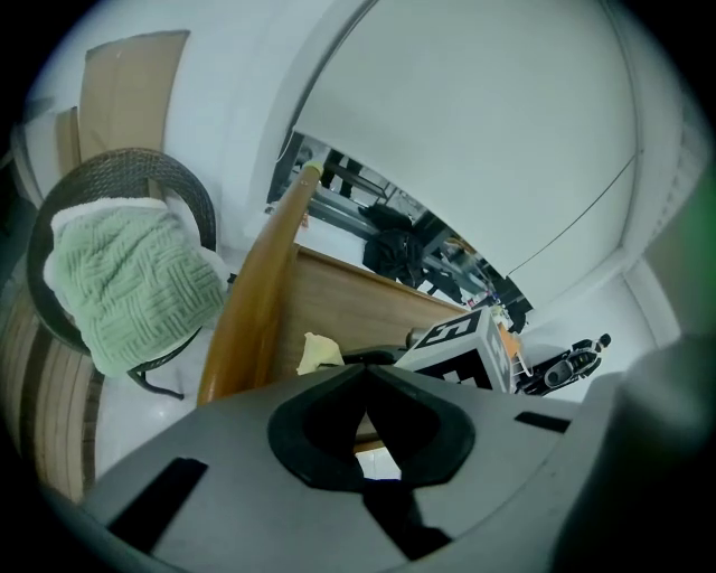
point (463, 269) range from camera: 1744 millimeters
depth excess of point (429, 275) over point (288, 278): 892 millimeters
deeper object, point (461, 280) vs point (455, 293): point (461, 280)
